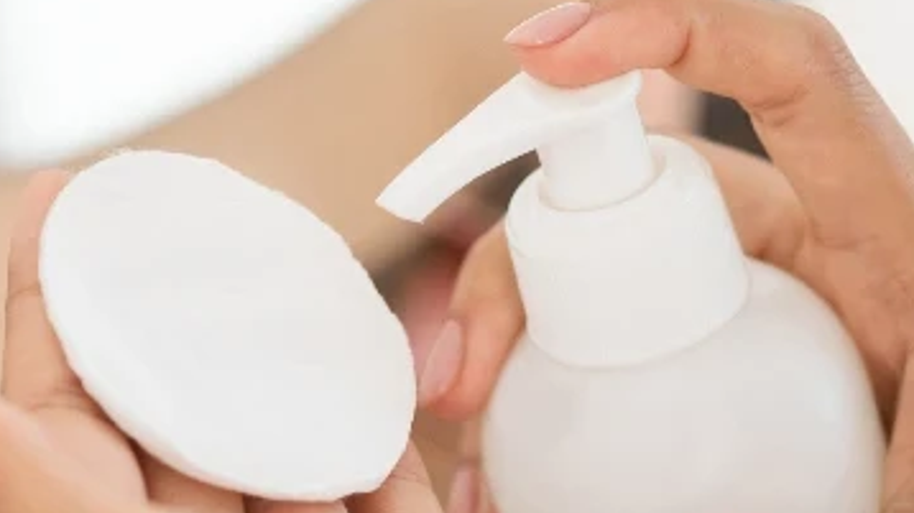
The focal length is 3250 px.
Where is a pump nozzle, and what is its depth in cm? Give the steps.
Pixel: (550, 128)
Edges: (381, 192), (642, 128)
Size in pixels = √((642 − 381)² + (192 − 128)²) = 269 px
Real size ≈ 3.6 cm
Distance from the camera = focal length × real size / size in pixels = 3250 × 3.6 / 269 = 43.5 cm
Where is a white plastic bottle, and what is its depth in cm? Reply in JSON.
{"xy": [688, 458], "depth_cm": 43.7}
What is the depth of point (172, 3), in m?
0.639
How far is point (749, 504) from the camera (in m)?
0.440
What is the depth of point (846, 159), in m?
0.452
